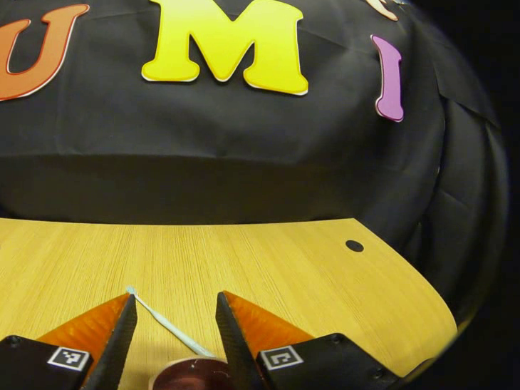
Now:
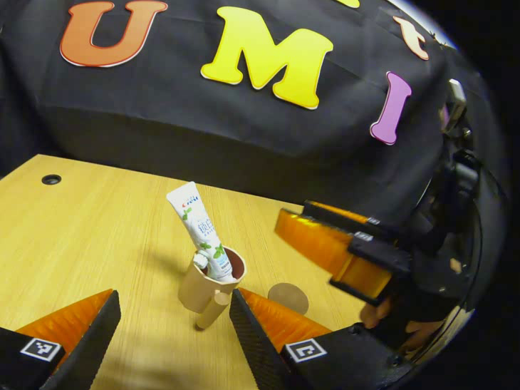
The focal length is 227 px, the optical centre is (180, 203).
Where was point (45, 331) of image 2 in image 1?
on the gripper
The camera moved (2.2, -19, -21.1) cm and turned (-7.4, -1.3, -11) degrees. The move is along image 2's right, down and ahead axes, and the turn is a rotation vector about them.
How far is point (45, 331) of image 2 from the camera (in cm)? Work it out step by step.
In image 1: it moves with the camera, so can't triangulate
Estimated depth ≈ 8.1 cm
